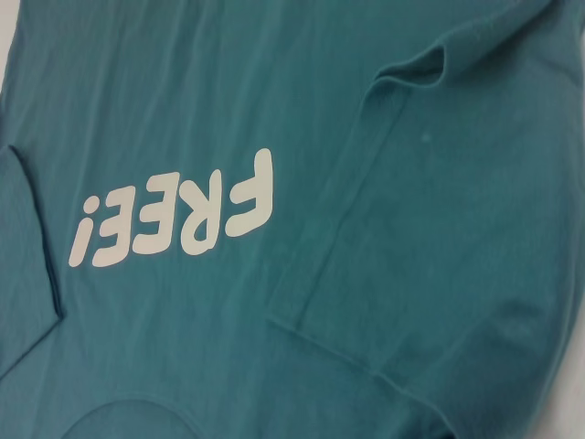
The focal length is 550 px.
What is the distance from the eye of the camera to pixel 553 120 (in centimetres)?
22.1

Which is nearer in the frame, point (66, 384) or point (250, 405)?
point (250, 405)

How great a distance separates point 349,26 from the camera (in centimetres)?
30.4

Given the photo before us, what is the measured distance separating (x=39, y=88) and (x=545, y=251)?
1.474 ft

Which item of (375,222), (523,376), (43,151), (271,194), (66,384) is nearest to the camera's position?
(523,376)

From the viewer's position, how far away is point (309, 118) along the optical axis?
302 mm

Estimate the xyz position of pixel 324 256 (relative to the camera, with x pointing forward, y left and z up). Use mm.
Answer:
(269, -13, -17)

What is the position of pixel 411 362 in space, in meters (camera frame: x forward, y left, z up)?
(0.228, -0.047, -0.058)

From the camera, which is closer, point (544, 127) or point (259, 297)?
point (544, 127)

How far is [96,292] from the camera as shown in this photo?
0.365 m

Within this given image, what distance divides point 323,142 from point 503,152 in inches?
3.75

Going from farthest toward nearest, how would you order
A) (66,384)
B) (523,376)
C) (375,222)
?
(66,384)
(375,222)
(523,376)

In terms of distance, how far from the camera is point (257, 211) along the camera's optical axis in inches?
11.98

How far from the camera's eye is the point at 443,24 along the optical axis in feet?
0.883

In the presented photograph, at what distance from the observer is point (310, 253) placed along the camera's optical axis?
0.275 m

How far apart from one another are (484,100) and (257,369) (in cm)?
16.4

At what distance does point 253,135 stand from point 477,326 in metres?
0.170

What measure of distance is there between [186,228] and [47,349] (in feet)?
0.454

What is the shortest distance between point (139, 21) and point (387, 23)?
0.749 ft

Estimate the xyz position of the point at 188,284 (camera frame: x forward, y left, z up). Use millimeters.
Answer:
(318, 63, -36)

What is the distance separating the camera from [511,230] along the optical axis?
0.718ft

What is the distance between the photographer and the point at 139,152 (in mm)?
383
